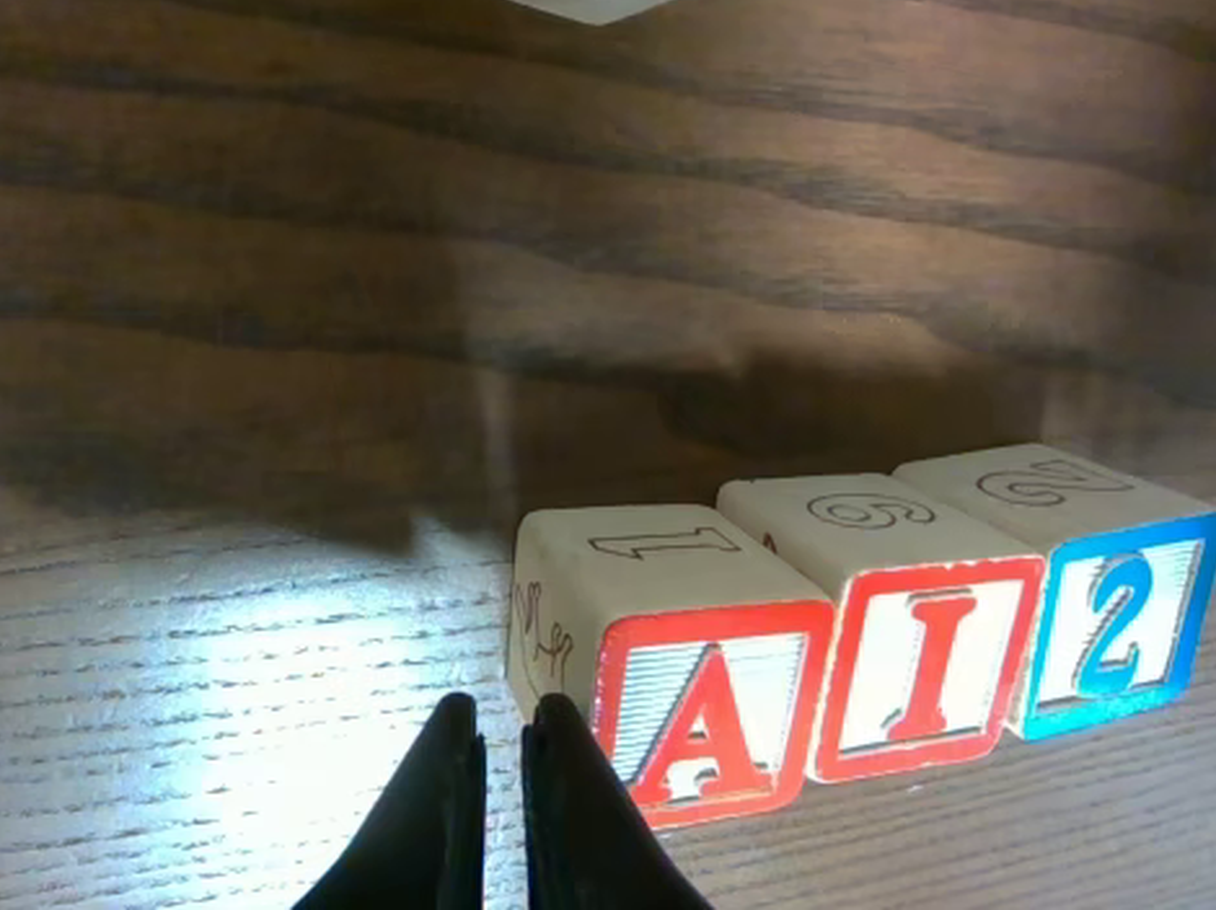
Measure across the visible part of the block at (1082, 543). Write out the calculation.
True size ≈ 4.0 cm
Opposite edges: (1037, 444), (1156, 706)
Size in the image = sqrt((1156 - 1037)^2 + (706 - 444)^2) = 288 px
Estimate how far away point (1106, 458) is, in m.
0.141
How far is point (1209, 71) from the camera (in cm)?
12.3
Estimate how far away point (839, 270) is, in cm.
11.6
